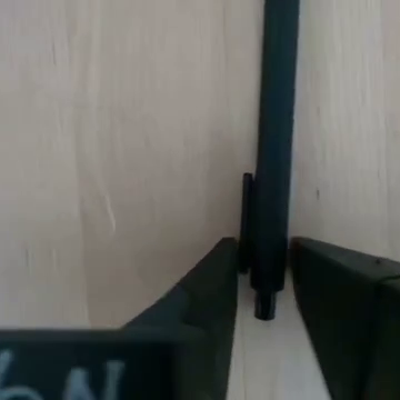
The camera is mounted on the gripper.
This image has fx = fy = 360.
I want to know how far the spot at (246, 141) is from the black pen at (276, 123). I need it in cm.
1.0
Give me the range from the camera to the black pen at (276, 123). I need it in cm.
10.1
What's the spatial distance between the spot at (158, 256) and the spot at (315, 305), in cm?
4.8
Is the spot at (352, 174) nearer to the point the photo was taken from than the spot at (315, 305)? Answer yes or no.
no
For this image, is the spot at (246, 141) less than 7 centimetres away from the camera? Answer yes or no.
no
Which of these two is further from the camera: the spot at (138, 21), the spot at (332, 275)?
spot at (138, 21)
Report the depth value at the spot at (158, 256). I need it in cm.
10.9
